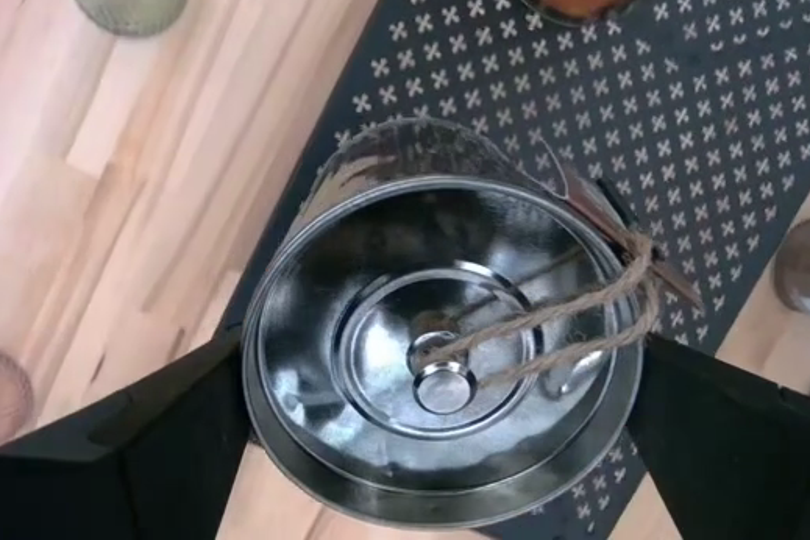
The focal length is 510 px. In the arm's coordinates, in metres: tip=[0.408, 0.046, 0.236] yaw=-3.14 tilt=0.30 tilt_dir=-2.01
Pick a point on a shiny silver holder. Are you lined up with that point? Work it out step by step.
Shiny silver holder: pixel (436, 367)
Spot straight below the gripper: (440, 352)
Error right in the image ≈ -0.004 m
Error up in the image ≈ 0.001 m
Image right, in the arm's axes = (cos(yaw), sin(yaw)) = (cos(-3.14), sin(-3.14)) = (-1.000, -0.002)
Image up, in the arm's axes = (-sin(yaw), cos(yaw)) = (0.002, -1.000)
Move = error right × image right + error up × image up = -0.004 × (-1.000, -0.002) + 0.001 × (0.002, -1.000) = (0.004, -0.001) m
New position = tip + move = (0.408, 0.046) + (0.004, -0.001) = (0.412, 0.045) m
Length of the move = √(0.004² + (-0.001)²) = 0.004 m
Lined up (within 0.02 m)? 0.004 < 0.02, so yes
